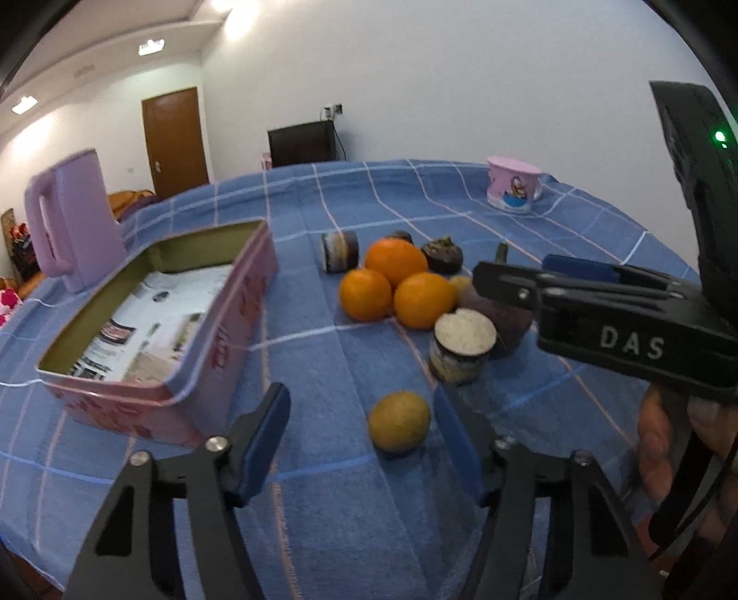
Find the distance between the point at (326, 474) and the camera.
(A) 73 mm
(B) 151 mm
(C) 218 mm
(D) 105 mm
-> D
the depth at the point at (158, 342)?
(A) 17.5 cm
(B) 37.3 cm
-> A
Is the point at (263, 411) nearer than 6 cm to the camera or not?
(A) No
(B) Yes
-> A
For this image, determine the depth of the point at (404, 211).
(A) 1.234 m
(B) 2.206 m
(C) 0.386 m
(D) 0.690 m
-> C
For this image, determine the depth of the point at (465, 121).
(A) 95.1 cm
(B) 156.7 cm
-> A
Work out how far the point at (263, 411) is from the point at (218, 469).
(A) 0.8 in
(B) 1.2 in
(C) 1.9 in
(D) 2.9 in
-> B
